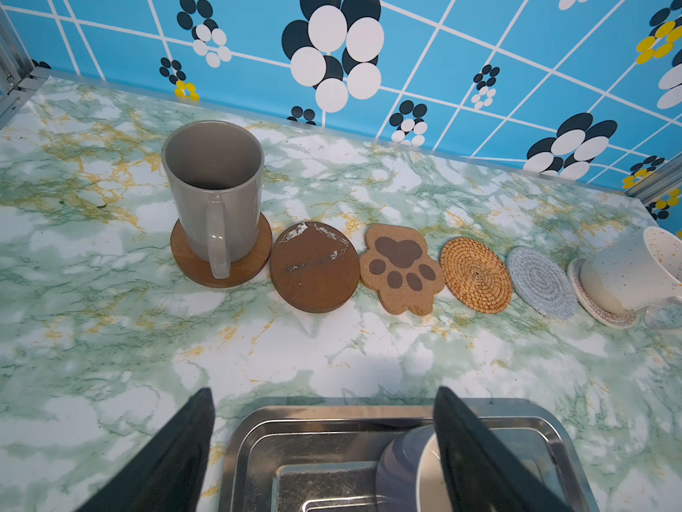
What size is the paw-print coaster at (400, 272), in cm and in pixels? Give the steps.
Physical size ≈ 11.8 cm
Opposite edges: (400, 313), (404, 227)
Apparent size = sqrt((404 - 400)^2 + (313 - 227)^2) = 86 px
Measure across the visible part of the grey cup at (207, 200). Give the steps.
Physical size ≈ 7.4 cm
Opposite edges: (177, 209), (261, 184)
Apparent size = sqrt((261 - 177)^2 + (209 - 184)^2) = 88 px
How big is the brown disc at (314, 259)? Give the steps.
Physical size ≈ 10.9 cm
Opposite edges: (314, 222), (314, 312)
Apparent size = 312 - 222 = 90 px
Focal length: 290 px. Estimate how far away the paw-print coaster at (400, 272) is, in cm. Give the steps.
Distance = focal length * physical size / apparent size = 290 * 11.8 / 86 = 39.8 cm
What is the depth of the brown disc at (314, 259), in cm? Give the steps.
Distance = focal length * physical size / apparent size = 290 * 10.9 / 90 = 35.1 cm
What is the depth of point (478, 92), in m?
0.486
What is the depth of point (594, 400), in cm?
34.2
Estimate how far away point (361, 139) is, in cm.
51.5
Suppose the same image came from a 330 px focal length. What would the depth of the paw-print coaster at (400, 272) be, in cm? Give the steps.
Distance = focal length * physical size / apparent size = 330 * 11.8 / 86 = 45.3 cm
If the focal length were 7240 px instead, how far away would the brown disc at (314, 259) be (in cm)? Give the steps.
Distance = focal length * physical size / apparent size = 7240 * 10.9 / 90 = 876.8 cm
